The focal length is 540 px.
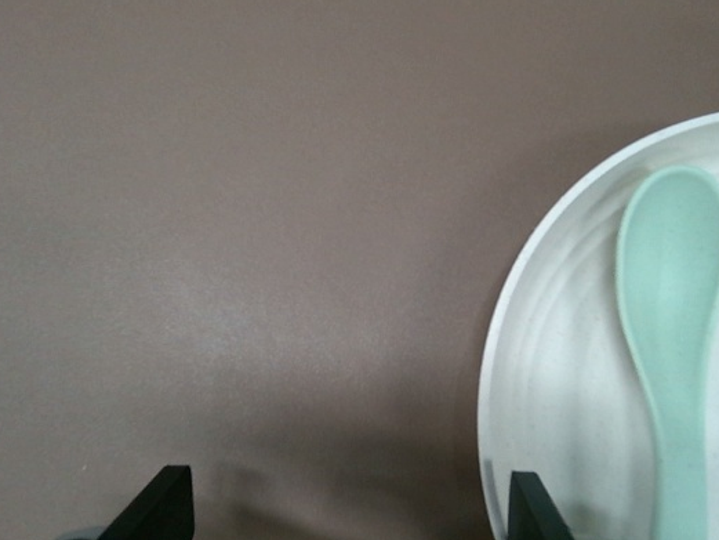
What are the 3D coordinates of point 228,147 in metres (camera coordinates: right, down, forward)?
(-0.049, -0.046, 0.205)

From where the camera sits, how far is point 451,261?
19.1 cm

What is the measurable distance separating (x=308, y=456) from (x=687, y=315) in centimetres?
13.6

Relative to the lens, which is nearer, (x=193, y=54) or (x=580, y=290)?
(x=580, y=290)

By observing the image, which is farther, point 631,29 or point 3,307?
point 631,29

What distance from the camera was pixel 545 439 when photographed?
0.173 meters

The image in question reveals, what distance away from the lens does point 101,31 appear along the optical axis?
22.0cm

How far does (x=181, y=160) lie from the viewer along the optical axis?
0.204m

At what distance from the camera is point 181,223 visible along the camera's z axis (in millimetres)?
198

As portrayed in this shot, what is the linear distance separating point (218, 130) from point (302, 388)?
0.335 ft

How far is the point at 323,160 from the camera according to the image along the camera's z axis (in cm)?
20.2

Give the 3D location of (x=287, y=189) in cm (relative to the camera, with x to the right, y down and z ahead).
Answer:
(-2.6, -2.9, 20.0)

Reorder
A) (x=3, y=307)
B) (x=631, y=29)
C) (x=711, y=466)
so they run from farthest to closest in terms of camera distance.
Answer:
(x=631, y=29)
(x=3, y=307)
(x=711, y=466)

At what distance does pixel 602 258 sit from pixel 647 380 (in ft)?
0.147

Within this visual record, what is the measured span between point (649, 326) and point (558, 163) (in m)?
0.068

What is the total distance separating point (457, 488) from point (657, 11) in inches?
7.93

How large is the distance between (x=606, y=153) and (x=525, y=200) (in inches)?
1.48

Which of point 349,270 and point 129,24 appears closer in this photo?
point 349,270

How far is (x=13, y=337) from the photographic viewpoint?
190 millimetres

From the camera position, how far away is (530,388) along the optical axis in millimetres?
177

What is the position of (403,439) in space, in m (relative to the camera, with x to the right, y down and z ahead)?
(0.015, 0.057, 0.177)

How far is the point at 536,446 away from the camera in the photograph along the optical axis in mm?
172

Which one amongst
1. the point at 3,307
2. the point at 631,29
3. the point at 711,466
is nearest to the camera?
the point at 711,466
